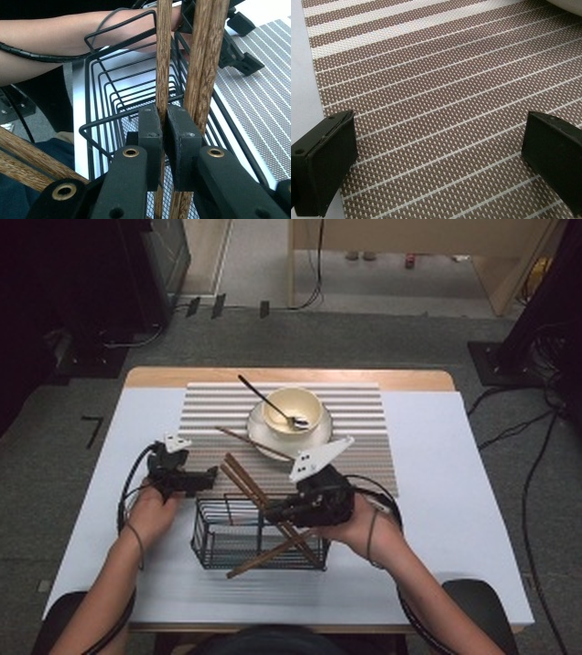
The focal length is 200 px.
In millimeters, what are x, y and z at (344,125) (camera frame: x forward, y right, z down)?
(74, -36, 6)

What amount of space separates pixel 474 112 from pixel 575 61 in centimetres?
8.0

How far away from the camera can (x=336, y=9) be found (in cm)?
14.8

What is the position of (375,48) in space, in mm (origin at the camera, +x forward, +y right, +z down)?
(131, -41, -41)

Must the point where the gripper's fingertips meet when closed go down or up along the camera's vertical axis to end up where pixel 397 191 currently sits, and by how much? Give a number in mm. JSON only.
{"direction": "down", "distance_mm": 31}

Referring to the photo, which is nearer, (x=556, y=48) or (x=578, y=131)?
(x=578, y=131)

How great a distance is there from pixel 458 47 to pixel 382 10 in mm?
68

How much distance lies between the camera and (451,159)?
10.0 cm

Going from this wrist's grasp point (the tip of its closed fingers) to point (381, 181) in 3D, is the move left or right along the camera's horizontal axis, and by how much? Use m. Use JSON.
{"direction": "left", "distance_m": 0.027}

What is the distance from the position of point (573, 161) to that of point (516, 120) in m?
0.047

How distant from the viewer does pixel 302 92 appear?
4.43 inches

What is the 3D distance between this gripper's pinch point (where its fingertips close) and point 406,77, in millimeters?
34

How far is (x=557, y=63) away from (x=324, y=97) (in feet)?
0.486

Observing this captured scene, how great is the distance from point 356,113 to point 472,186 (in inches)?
2.84

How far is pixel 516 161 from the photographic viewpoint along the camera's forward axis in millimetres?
101

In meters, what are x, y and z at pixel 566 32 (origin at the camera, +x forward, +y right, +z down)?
(0.148, 0.093, -0.055)

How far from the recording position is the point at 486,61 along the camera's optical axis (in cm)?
13.1

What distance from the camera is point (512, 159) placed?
0.334ft

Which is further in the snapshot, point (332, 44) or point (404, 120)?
point (332, 44)

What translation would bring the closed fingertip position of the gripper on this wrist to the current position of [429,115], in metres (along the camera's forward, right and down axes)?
(-0.004, -0.005, -0.004)

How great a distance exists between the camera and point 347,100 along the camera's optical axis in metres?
0.111

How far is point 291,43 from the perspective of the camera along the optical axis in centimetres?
13.0

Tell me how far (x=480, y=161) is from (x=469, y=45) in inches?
3.11

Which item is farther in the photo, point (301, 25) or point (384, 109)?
point (301, 25)

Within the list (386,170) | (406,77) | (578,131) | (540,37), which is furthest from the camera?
(540,37)

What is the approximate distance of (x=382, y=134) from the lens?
103 millimetres

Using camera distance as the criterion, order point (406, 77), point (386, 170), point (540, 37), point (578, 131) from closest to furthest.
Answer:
point (578, 131) < point (386, 170) < point (406, 77) < point (540, 37)
